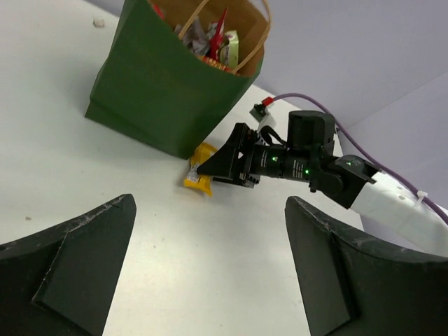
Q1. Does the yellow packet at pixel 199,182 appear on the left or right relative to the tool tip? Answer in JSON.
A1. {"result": "left"}

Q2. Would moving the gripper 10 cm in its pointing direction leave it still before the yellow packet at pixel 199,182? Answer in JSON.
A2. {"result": true}

